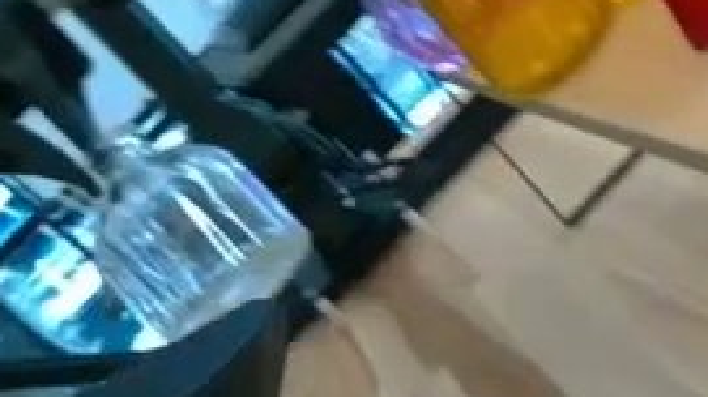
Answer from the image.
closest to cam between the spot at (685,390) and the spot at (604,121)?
the spot at (604,121)
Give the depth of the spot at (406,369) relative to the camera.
57.9 cm
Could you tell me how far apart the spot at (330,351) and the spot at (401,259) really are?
9.4 cm
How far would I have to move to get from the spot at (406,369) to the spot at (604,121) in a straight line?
32.7 cm
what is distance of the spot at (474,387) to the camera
50.0 cm
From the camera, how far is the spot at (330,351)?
68.9 cm
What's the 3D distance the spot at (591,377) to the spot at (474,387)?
9.0 cm
